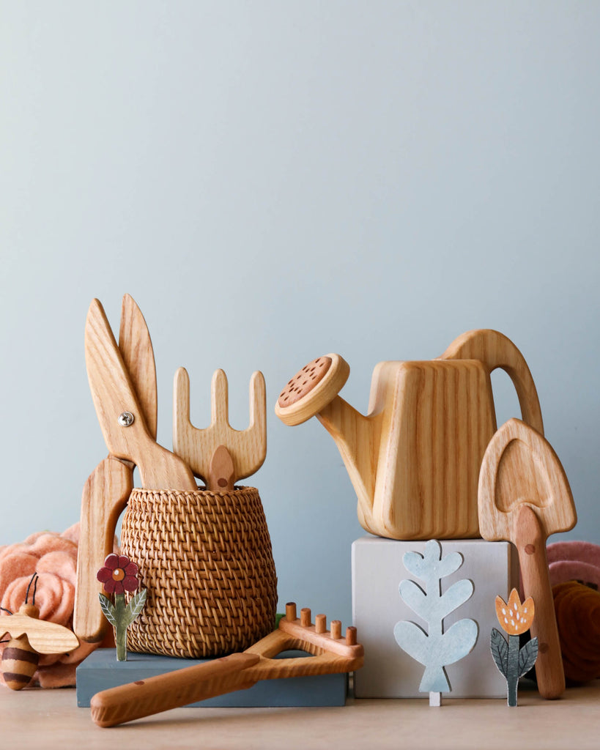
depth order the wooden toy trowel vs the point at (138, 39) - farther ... the point at (138, 39)
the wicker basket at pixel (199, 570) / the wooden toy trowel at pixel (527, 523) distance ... 23.1 cm
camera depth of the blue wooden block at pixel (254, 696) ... 82.9 cm
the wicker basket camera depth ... 84.0 cm
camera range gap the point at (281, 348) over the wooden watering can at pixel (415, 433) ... 17.4 cm
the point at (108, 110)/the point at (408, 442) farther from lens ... the point at (108, 110)
